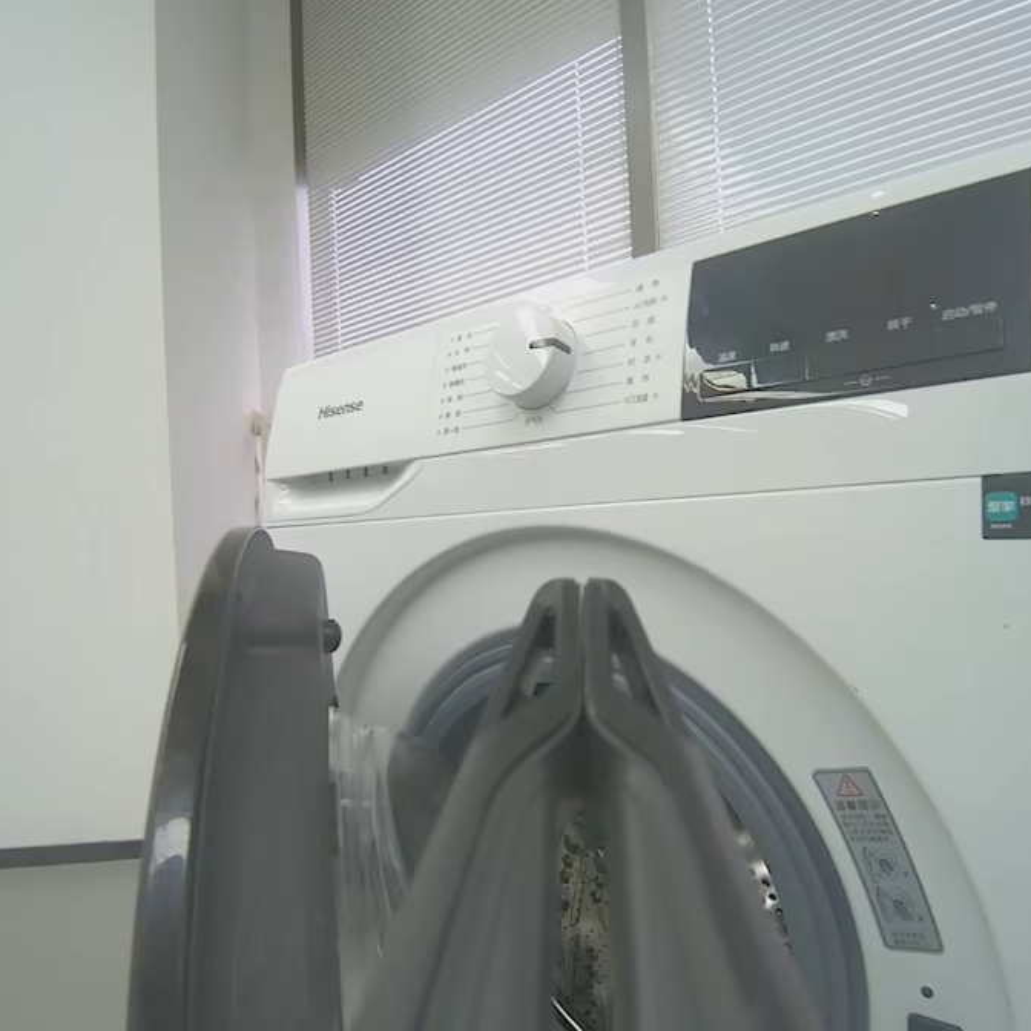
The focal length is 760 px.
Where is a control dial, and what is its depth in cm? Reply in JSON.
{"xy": [533, 356], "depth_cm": 44.1}
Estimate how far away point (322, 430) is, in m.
0.599
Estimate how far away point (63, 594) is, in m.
1.736
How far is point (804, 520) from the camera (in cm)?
33.6
